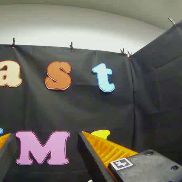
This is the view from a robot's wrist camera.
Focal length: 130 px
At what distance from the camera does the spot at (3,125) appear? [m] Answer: It's roughly 0.614 m from the lens.
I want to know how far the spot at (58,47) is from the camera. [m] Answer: Roughly 0.885 m from the viewpoint.
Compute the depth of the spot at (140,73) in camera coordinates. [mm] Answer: Maybe 1107 mm.
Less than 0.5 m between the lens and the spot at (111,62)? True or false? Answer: false
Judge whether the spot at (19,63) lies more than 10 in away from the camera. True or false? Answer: true
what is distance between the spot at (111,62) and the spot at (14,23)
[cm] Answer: Just about 107.0 cm.
